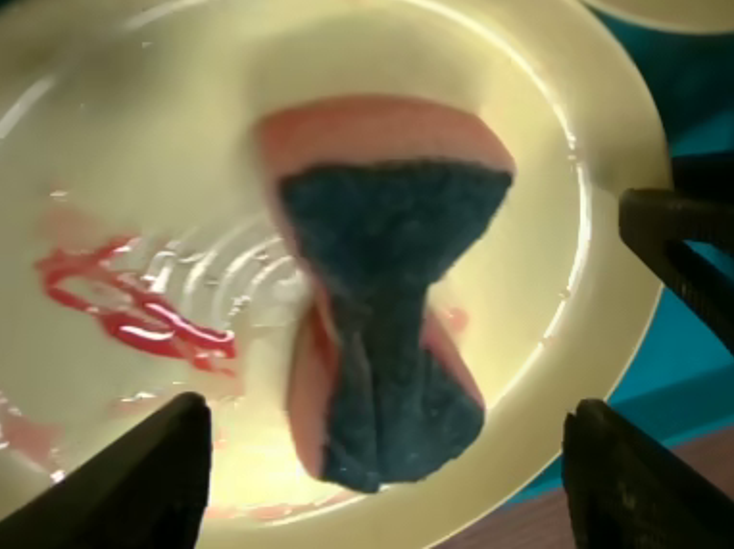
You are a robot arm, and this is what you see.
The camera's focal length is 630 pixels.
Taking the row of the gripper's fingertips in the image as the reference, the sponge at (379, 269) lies above it.
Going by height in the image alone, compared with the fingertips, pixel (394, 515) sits lower.
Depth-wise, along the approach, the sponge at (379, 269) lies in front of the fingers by 3 cm.
